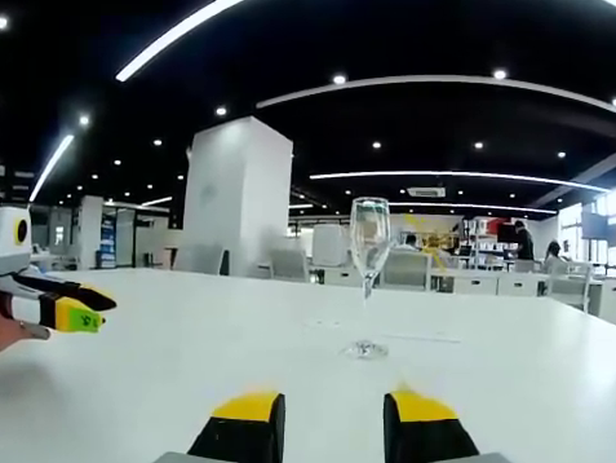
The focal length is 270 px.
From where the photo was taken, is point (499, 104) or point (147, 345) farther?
point (499, 104)

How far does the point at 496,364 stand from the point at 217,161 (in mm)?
3215

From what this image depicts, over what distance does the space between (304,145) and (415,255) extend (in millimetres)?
3079

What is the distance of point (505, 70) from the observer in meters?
1.840

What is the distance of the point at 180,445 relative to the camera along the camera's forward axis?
14.6cm

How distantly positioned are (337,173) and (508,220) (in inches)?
151.36

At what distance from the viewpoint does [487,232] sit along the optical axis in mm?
4900

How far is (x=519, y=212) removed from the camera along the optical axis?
4.694 meters

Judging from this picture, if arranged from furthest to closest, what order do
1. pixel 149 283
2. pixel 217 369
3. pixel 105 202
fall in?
pixel 105 202 > pixel 149 283 > pixel 217 369

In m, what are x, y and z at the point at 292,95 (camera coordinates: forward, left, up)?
(2.873, 0.202, 1.576)

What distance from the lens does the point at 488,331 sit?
42.6cm

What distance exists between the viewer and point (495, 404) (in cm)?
18.7

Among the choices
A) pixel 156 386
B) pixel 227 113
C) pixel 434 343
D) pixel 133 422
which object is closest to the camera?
pixel 133 422

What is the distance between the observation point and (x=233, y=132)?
9.803ft

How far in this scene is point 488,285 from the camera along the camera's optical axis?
1932 mm

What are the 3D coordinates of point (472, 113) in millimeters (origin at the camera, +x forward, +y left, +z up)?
(2871, -2078, 1625)

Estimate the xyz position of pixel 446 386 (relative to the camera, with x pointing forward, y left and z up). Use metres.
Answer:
(0.245, -0.156, -0.173)

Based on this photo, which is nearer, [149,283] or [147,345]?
[147,345]

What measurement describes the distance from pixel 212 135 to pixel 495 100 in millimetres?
3444

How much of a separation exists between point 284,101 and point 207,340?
312.0cm

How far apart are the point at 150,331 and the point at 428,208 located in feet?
18.107

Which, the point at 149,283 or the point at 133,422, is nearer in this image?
the point at 133,422

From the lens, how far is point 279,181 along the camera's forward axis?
3.510 meters
